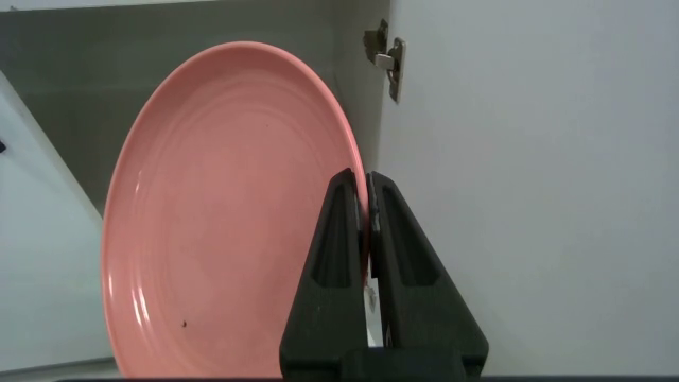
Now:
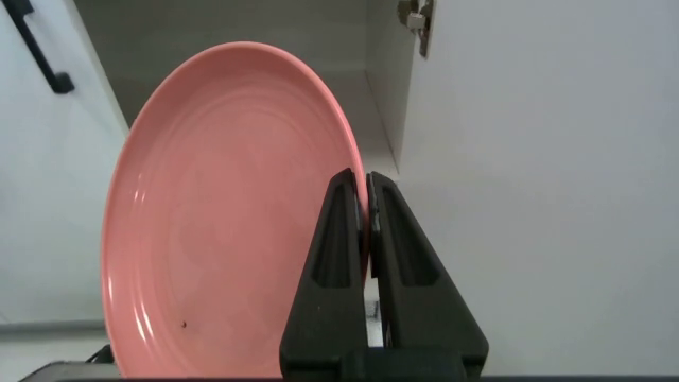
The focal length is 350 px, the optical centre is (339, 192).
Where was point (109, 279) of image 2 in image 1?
moved
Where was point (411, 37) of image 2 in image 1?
[380, 75]
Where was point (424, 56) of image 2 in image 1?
[395, 101]
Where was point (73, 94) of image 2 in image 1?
[6, 154]
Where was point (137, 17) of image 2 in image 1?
[79, 26]
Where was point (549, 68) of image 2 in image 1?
[526, 165]
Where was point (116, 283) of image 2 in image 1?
moved
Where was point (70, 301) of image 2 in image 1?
[30, 348]
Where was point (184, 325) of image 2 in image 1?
moved
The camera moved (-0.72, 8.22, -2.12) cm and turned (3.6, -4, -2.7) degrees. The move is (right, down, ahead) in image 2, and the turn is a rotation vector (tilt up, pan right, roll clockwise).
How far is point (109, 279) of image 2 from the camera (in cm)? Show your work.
In image 1: it moved, so can't triangulate
Depth ≈ 17.6 cm
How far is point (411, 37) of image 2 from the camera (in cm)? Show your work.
In image 1: (380, 75)
Lens distortion: small
Corrected for the turn = (380, 75) rotated by (-3.6, 4, 2.7) degrees = (409, 100)
Disparity in y = 100 − 37 = 63 px
Pixels from centre = 100 − 192 = -92 px
Depth = (focal length × move down − pixels from centre × move ahead) ÷ disparity = (350 × 8.22 − (-92) × (-2.12)) ÷ 63 = (2877 − 195.04) ÷ 63 = 2681.96 ÷ 63 = 42.6 cm
